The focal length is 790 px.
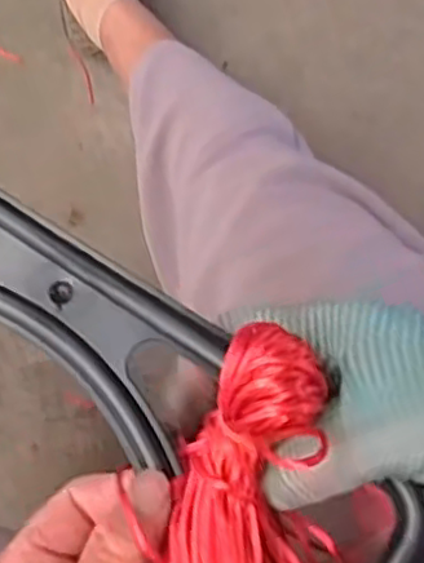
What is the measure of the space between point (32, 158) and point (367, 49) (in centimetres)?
41.1

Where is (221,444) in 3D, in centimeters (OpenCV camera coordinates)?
(0.3, 5.5, 27.3)

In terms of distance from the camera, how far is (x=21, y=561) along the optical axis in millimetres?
285

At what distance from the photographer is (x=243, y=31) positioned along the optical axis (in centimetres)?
93.9

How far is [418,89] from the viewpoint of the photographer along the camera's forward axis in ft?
3.056

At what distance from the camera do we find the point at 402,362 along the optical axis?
275 millimetres

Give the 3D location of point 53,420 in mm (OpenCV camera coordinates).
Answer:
(-163, 142, 806)

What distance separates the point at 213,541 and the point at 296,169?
340 mm

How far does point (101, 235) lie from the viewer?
2.848ft

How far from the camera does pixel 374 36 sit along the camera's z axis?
0.947 metres

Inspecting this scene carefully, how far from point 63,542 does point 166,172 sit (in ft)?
1.390

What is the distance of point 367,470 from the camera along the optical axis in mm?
262

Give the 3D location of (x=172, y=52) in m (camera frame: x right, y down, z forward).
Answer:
(-0.036, -0.207, 0.710)

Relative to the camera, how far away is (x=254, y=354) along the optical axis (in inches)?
10.43

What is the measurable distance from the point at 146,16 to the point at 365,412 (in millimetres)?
628

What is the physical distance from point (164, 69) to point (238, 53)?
0.255 m

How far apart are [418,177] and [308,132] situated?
0.132 m

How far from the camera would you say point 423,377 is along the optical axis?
269 mm
